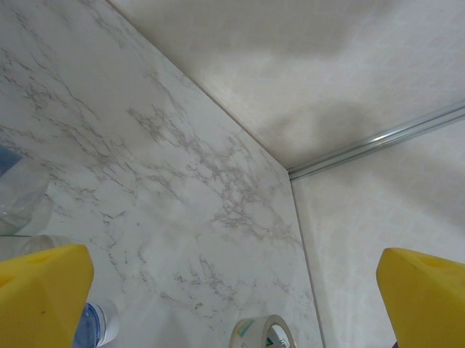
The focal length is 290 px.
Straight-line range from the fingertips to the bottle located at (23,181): 219 millimetres.
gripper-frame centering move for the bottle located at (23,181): 173 millimetres left; 47 millimetres down.
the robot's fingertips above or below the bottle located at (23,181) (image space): Below.
